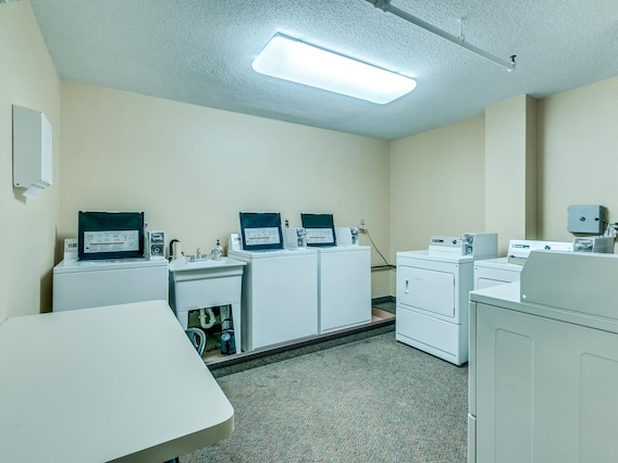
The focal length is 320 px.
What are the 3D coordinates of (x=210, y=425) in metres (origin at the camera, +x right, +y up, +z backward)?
(-0.20, -0.40, -0.68)

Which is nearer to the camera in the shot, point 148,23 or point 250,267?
point 148,23

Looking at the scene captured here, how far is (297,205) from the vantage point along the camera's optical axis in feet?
13.0

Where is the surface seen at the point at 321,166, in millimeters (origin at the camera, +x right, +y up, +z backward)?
(164, 833, -4148)

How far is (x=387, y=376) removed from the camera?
2642 millimetres

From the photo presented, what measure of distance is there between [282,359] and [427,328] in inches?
55.0

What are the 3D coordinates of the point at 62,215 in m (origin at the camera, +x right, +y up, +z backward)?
(-2.09, 0.14, -2.81)

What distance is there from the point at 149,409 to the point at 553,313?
4.03 ft

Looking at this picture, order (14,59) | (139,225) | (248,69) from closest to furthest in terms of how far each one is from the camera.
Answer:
(14,59) < (248,69) < (139,225)

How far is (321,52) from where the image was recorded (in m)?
2.17

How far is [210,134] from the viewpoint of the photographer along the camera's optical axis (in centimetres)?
341

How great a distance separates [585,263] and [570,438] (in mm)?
564

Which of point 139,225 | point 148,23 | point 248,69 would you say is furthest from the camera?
point 139,225

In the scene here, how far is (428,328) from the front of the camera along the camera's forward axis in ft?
10.0

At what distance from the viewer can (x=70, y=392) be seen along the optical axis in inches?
32.6

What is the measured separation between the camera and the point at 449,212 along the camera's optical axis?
12.9ft

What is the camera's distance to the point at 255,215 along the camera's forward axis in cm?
355

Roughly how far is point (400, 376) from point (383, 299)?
205 cm

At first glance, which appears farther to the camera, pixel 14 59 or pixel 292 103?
pixel 292 103

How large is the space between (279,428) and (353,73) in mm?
2494

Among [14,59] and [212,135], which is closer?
[14,59]

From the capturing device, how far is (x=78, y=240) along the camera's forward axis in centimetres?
272

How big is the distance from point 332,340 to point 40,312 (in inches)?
93.1
